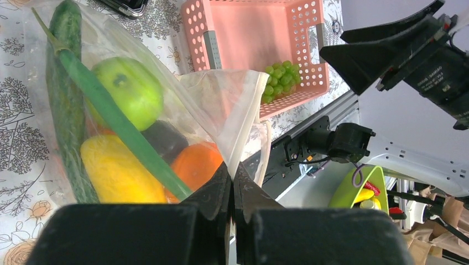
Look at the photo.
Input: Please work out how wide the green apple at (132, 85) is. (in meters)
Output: roughly 0.045 m
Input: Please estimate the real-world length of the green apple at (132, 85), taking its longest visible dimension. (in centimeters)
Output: roughly 7.3 cm
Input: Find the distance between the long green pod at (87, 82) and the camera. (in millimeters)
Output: roughly 223 mm
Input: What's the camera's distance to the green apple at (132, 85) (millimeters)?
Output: roughly 230 mm
